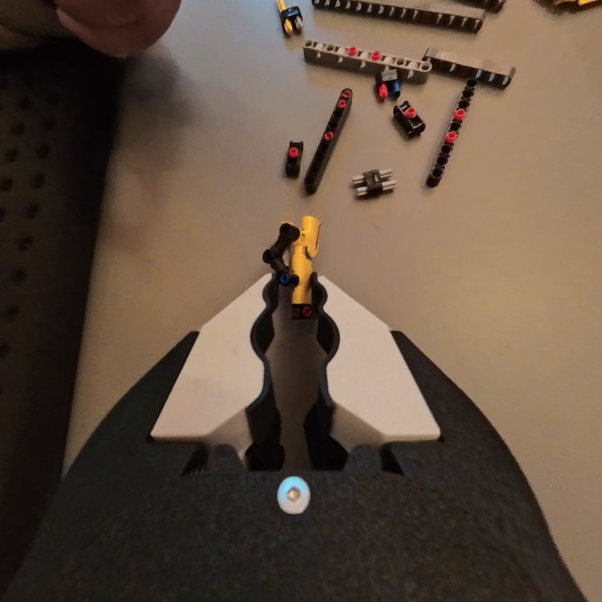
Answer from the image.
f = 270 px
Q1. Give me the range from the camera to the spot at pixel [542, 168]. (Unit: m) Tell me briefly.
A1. The depth of the spot at pixel [542, 168] is 0.158 meters.

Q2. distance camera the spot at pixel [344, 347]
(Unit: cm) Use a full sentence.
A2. From the lens, the spot at pixel [344, 347] is about 8.8 centimeters away.

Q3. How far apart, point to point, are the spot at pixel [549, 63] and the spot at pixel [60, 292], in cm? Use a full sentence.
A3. The Euclidean distance from the spot at pixel [549, 63] to the spot at pixel [60, 292] measures 32.7 centimeters.

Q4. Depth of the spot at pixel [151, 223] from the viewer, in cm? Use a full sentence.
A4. The camera is separated from the spot at pixel [151, 223] by 18.1 centimeters.

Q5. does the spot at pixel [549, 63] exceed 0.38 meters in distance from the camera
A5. No.

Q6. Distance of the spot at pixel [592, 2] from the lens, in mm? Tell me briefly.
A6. The depth of the spot at pixel [592, 2] is 179 millimeters.

